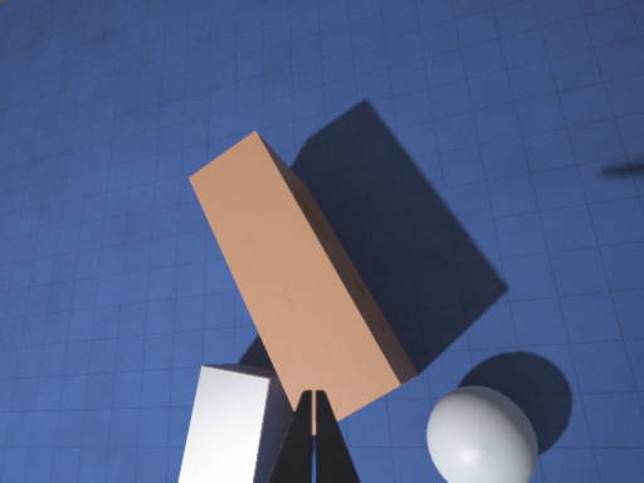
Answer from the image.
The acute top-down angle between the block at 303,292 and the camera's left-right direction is 61°.
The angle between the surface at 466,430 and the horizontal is 23°.
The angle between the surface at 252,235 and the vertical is 90°.
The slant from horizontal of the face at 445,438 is 40°.
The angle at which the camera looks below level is 66°.
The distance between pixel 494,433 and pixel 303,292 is 0.118 m.
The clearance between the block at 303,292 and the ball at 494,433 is 0.018 m.
